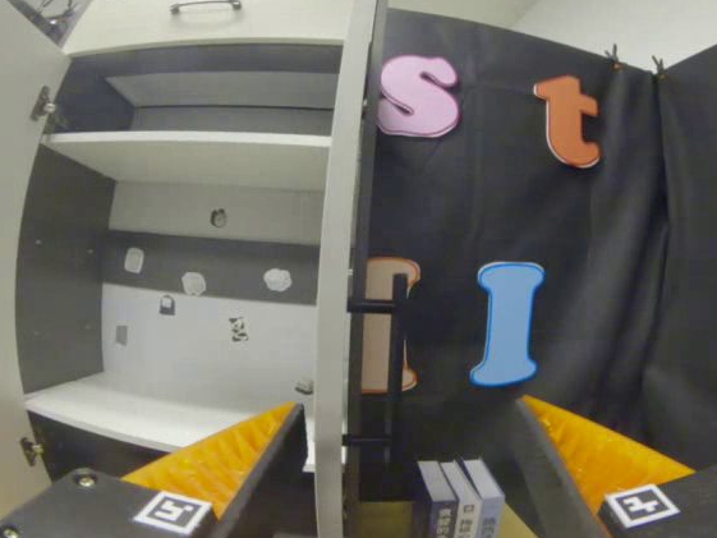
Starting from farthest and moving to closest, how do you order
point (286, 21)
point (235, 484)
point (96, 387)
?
point (96, 387) > point (286, 21) > point (235, 484)

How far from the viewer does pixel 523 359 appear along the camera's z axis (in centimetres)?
83.5

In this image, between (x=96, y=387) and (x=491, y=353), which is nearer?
(x=96, y=387)

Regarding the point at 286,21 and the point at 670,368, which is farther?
the point at 670,368

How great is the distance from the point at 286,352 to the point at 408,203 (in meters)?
0.415

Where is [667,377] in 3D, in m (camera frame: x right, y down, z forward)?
(0.695, 0.306, 0.717)

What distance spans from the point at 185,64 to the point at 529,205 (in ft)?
2.472

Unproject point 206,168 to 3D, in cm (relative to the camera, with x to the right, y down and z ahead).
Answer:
(-25.6, -18.4, 62.9)

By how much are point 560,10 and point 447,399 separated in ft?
5.952

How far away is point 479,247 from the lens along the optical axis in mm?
829

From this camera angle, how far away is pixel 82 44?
46.4 centimetres

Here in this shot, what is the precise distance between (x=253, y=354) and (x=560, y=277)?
2.204ft

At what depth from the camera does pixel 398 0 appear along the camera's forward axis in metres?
1.647

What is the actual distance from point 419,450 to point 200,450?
85.8 cm

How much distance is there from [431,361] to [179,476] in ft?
2.582

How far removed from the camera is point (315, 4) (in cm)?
49.3

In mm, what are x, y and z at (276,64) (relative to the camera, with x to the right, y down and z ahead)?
(-137, -356, 557)

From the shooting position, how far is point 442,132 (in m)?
0.819

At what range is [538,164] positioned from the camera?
2.715 ft

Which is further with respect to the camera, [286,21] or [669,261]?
[669,261]

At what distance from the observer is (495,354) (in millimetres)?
837

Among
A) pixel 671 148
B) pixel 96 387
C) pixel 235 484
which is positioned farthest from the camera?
pixel 671 148

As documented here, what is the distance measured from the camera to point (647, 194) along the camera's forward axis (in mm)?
782
